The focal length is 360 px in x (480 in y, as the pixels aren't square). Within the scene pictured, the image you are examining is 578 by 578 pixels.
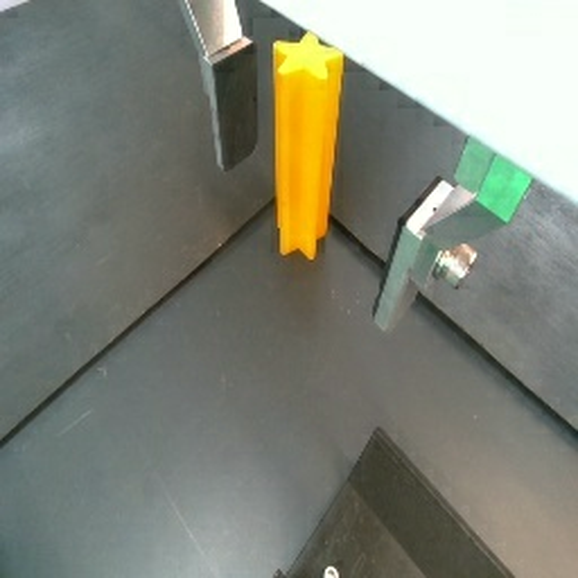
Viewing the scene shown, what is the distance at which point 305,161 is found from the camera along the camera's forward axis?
0.992 feet

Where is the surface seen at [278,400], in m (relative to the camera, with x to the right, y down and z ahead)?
(-0.003, 0.070, 0.301)

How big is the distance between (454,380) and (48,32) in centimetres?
40.3

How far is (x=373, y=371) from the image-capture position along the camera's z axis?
0.312 metres

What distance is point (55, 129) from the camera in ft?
0.948

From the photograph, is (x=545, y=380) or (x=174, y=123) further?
(x=174, y=123)

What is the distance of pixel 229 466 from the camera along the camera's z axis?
0.910ft

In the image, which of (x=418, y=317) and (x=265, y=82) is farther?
(x=265, y=82)

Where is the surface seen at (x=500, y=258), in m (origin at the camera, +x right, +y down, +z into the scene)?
(0.187, -0.021, 0.301)

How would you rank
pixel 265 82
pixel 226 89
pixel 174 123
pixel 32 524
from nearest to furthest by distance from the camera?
pixel 226 89 → pixel 32 524 → pixel 174 123 → pixel 265 82

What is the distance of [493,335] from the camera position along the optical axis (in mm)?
302

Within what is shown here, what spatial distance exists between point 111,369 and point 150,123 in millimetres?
173

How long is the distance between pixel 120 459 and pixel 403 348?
250 mm

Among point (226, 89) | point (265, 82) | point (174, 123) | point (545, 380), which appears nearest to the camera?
point (226, 89)

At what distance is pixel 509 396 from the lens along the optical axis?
29.9cm

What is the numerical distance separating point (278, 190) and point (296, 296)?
7.8 cm

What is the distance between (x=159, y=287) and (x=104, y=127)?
116 mm

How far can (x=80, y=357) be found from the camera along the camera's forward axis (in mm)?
306

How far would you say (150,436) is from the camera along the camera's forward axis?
0.288 m

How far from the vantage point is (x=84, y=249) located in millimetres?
304

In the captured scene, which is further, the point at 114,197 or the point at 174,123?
the point at 174,123

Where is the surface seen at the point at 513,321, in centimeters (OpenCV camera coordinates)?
(19.5, 1.9, 29.5)

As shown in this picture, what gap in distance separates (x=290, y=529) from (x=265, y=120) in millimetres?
302
